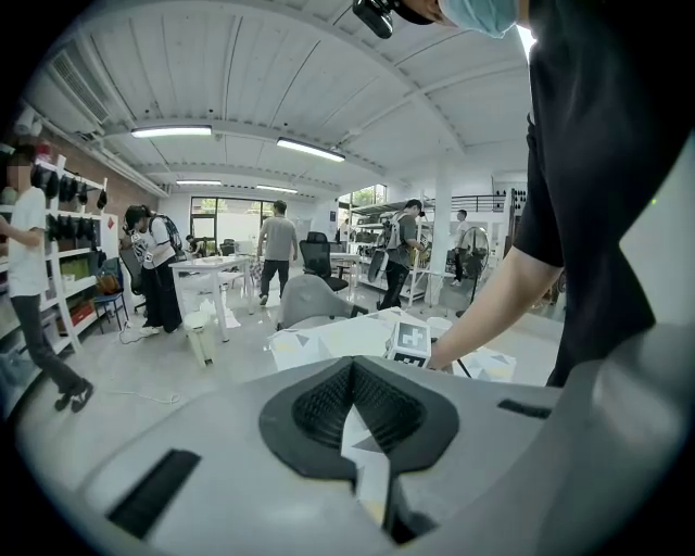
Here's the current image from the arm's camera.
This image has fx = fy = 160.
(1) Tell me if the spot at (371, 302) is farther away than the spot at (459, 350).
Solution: yep
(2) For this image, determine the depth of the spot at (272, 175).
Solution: 3.76 m
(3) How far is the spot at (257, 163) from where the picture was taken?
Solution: 3.18 m
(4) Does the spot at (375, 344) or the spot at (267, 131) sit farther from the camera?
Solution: the spot at (267, 131)
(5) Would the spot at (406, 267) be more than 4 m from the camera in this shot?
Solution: nope
